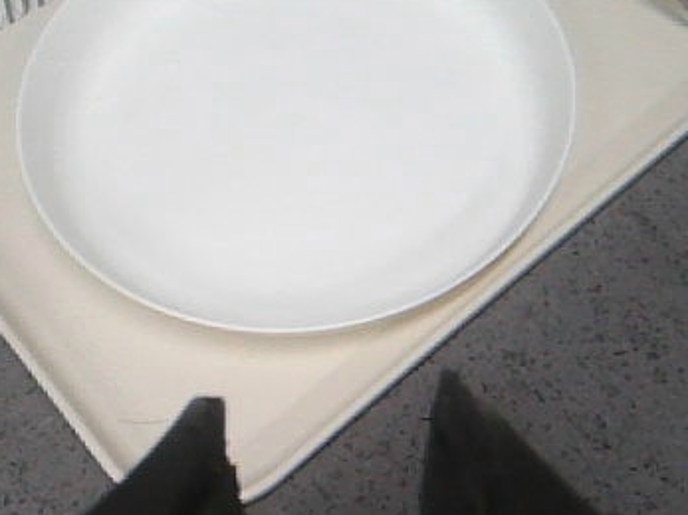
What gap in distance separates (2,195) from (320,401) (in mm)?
133

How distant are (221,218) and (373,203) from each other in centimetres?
5.0

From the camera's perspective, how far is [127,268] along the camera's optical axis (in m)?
0.305

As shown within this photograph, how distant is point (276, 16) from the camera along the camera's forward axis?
36.2cm

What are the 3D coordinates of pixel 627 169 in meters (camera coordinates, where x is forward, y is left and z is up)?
(0.317, -0.092, 0.029)

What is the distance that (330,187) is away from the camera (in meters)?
0.323

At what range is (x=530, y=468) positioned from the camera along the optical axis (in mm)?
100

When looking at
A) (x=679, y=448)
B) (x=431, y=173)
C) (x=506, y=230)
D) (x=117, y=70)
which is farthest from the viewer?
(x=117, y=70)

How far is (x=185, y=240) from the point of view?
1.031 ft

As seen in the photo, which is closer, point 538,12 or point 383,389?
point 383,389

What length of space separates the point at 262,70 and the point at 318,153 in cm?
4.3

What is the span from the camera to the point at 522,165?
0.318 meters

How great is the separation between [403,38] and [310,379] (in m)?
0.136

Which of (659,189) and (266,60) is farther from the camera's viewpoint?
(266,60)

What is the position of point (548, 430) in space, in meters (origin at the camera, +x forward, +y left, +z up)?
(0.280, -0.059, -0.050)

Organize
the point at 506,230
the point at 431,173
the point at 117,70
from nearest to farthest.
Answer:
the point at 506,230
the point at 431,173
the point at 117,70

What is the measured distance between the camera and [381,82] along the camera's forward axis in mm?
344

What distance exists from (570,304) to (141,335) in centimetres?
13.2

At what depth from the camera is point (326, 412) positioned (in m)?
0.284

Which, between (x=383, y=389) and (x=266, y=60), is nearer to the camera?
(x=383, y=389)

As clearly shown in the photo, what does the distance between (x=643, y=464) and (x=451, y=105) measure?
135mm

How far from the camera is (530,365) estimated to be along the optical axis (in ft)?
0.953

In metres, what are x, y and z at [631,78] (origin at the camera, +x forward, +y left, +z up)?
(0.343, -0.101, 0.063)
